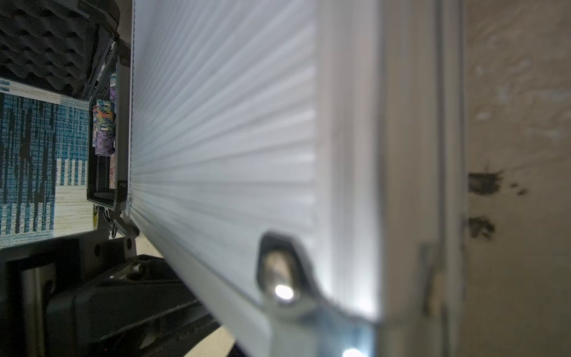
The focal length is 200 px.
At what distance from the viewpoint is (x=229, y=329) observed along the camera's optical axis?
0.073 m

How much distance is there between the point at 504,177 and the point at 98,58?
1.614 ft

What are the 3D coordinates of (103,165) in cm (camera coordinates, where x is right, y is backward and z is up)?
(-40.4, -45.4, 2.4)

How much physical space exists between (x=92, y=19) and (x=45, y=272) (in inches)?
11.88

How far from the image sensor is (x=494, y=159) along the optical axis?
0.242ft

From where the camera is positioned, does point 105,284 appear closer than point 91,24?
Yes

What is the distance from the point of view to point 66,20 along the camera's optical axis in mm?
265

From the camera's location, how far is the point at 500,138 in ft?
0.239

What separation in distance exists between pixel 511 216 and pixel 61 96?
2.924ft

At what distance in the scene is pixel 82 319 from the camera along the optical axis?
0.094 metres

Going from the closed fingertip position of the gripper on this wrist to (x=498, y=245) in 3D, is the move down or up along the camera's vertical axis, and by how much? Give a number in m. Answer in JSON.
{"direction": "up", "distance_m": 0.027}

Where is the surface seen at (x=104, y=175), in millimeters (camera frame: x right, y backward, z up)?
(-404, -454, 2)

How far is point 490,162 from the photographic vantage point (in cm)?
7.4

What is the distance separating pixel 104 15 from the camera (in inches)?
10.11

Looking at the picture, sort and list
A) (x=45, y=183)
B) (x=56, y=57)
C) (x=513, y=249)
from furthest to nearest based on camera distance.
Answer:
(x=45, y=183) → (x=56, y=57) → (x=513, y=249)

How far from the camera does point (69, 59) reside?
344mm

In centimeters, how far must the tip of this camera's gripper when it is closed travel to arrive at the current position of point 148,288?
7.2

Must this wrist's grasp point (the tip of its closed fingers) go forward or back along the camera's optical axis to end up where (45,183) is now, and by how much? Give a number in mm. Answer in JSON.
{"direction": "forward", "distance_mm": 437}

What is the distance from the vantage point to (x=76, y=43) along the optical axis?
0.307 m

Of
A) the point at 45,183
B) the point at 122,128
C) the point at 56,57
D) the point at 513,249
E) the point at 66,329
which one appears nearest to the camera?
the point at 513,249

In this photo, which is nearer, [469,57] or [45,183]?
[469,57]

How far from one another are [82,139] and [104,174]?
255 millimetres

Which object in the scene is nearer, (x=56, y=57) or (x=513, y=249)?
(x=513, y=249)

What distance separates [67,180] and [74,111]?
18.8 cm

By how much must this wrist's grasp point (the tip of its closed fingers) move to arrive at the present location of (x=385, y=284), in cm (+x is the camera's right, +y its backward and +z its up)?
(2.5, 4.6, 2.6)

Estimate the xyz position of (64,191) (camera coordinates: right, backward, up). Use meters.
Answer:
(-0.606, -0.557, -0.038)
